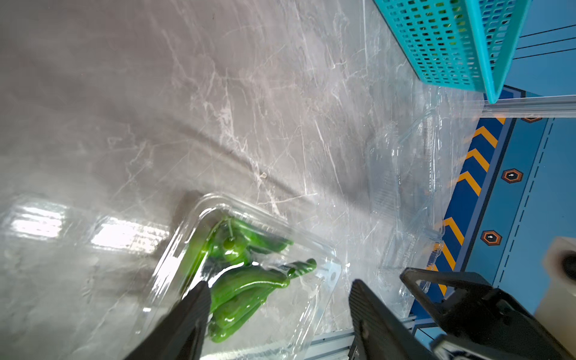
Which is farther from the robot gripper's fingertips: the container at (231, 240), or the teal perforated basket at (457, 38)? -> the teal perforated basket
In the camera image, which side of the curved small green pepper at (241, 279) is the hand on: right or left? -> right
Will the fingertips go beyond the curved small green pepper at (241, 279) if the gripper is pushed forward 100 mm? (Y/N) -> Y
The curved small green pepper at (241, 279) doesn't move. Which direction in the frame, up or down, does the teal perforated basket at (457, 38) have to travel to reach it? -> down
